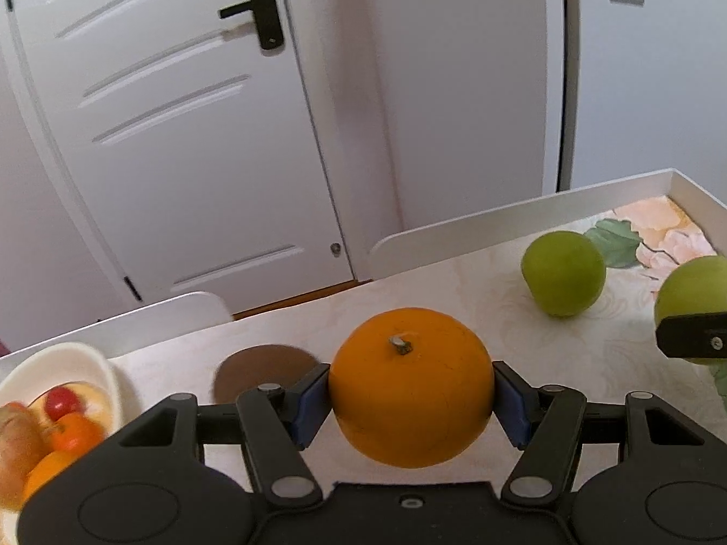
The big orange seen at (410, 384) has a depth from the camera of 4.6in.
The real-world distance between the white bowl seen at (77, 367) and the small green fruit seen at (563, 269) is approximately 13.4in.
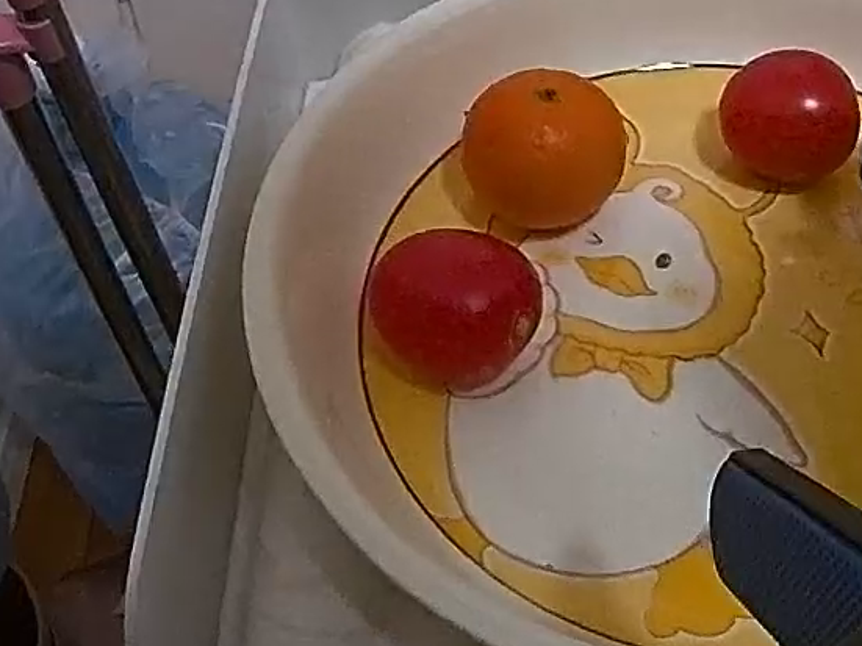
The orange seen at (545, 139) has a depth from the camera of 9.6in.
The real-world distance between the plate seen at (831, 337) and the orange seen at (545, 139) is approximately 2.9in.
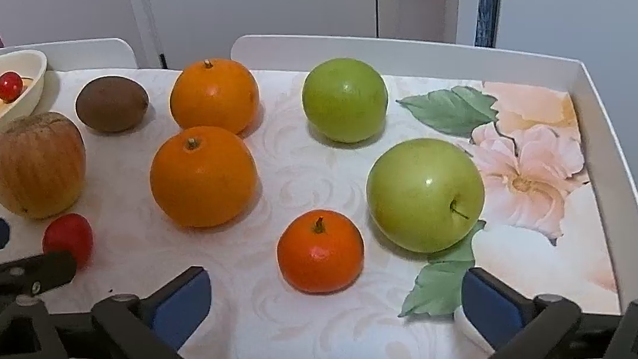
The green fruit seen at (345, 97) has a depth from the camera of 9.9in.
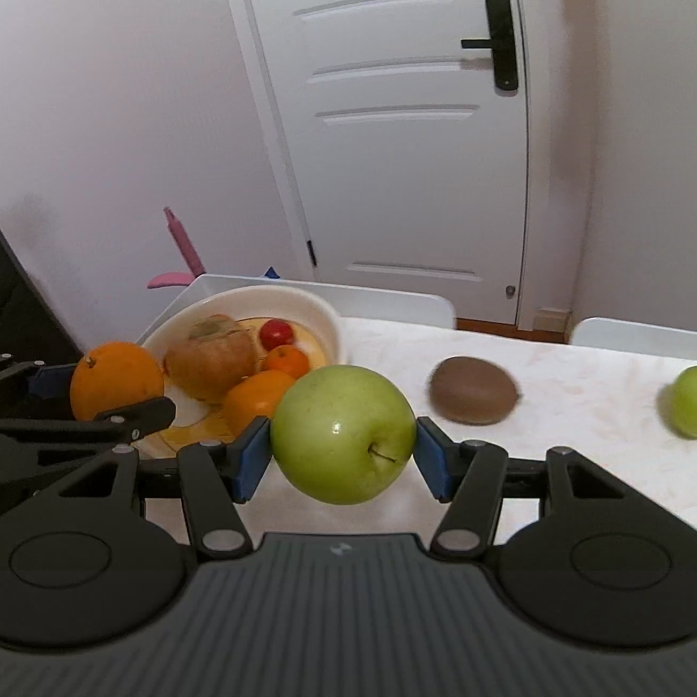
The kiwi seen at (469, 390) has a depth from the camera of 10.0in.
